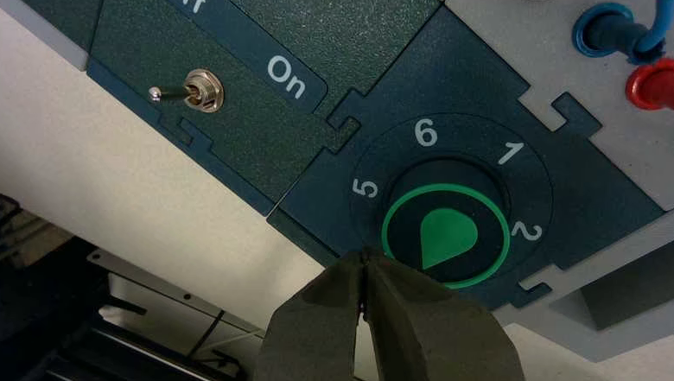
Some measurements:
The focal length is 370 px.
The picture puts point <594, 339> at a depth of fifteen centimetres.
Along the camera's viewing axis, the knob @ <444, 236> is twelve centimetres out.
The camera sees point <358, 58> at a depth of twelve centimetres.
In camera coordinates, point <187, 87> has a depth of fourteen centimetres.
